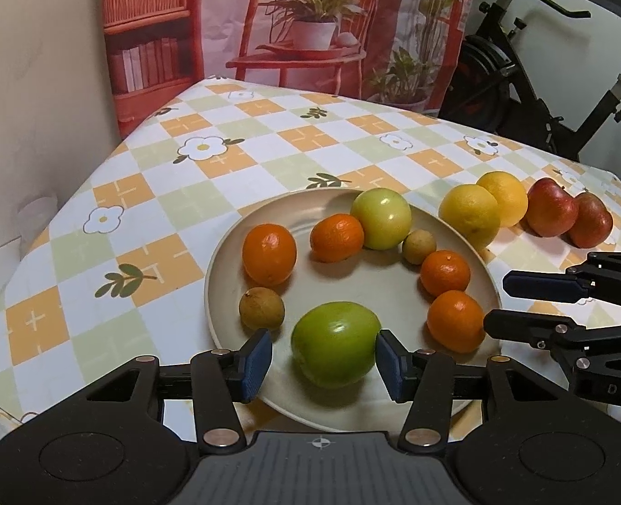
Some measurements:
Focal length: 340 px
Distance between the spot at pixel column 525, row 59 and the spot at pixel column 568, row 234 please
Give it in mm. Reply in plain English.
Between the spot at pixel column 525, row 59 and the spot at pixel column 568, row 234, the distance is 1382 mm.
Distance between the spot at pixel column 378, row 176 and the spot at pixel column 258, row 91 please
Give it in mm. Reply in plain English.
Between the spot at pixel column 378, row 176 and the spot at pixel column 258, row 91, the distance is 271 mm.
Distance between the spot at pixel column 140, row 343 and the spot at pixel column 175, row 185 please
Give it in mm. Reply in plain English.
Between the spot at pixel column 140, row 343 and the spot at pixel column 175, row 185, the distance is 165 mm.
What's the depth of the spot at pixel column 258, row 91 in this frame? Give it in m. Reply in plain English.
From the lens, the spot at pixel column 258, row 91 is about 0.490 m away.
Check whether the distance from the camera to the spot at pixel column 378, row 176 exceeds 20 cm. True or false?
True
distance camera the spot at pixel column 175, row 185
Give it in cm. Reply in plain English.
The depth of the spot at pixel column 175, row 185 is 30.3 cm.
